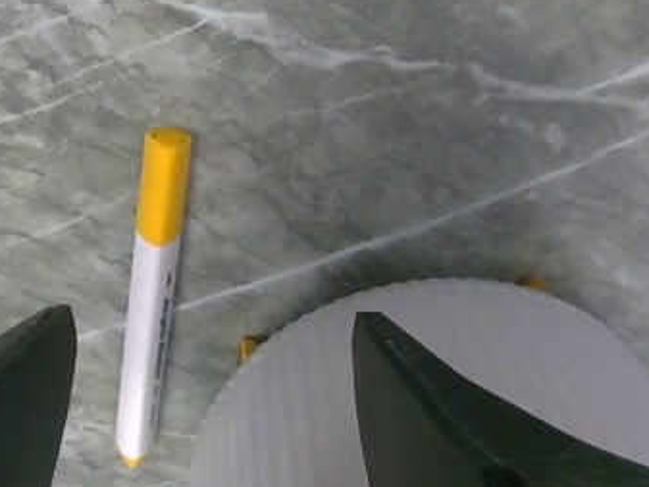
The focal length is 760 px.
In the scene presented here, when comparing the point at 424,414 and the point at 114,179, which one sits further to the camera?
the point at 114,179

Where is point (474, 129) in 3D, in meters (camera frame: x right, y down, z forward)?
(0.040, -0.031, 0.211)

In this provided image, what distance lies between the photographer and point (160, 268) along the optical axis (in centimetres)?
21.2

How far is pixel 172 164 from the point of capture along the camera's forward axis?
0.19 meters

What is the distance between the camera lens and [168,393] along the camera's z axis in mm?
251

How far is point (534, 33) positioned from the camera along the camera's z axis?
19.8 centimetres

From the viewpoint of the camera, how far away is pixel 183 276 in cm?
22.5

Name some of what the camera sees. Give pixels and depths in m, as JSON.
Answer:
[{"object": "white round container", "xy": [295, 437], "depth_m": 0.177}, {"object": "yellow cap", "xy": [164, 187], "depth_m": 0.196}]

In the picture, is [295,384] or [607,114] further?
[607,114]

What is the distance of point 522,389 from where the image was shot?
0.17 metres

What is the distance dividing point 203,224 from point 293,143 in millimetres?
36

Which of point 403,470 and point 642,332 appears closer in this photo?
point 403,470

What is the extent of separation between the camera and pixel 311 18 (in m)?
0.19

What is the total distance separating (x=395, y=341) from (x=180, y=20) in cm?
10.3

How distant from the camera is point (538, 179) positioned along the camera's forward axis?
0.22 meters

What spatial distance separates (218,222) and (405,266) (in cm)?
5.9

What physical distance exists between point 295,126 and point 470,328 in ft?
0.23

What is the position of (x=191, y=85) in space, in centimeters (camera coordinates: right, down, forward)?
(-3.4, -4.1, 19.2)
